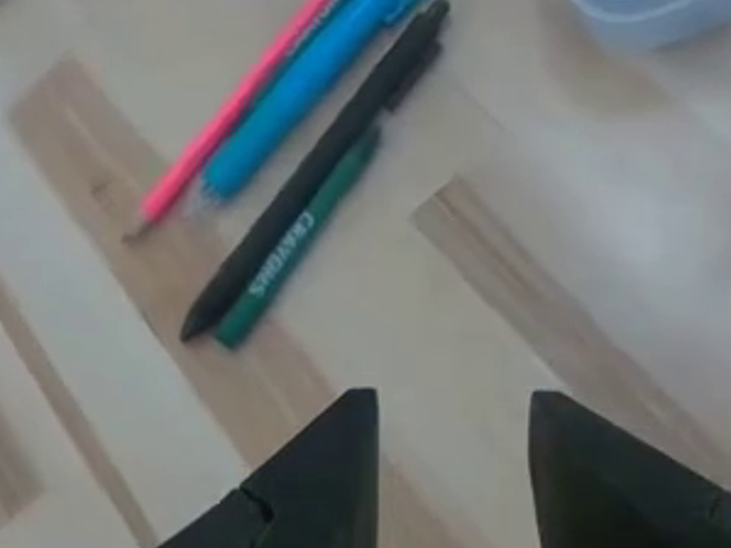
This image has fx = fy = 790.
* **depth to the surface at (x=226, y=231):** 10.9 inches.
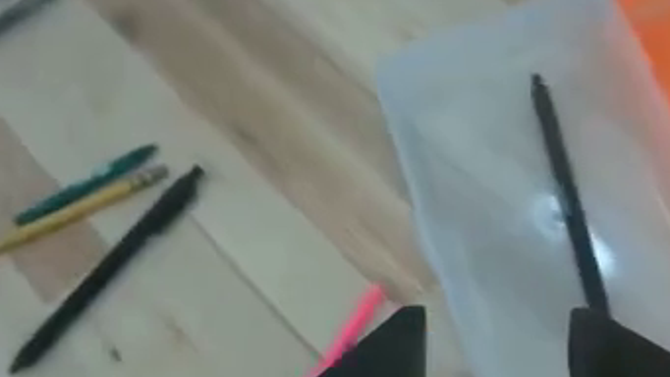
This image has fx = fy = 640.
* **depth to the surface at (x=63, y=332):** 14.4 inches.
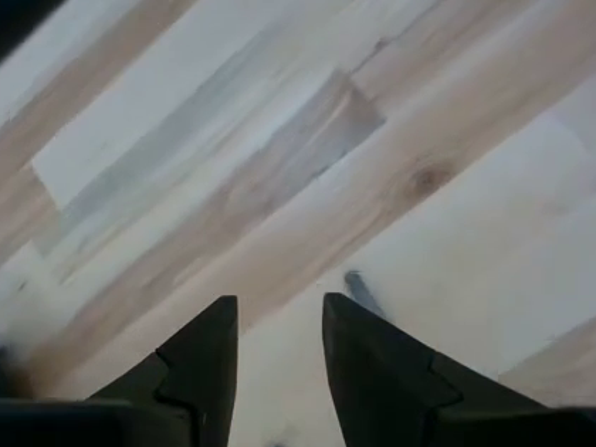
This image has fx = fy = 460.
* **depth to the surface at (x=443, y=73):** 9.6 inches.
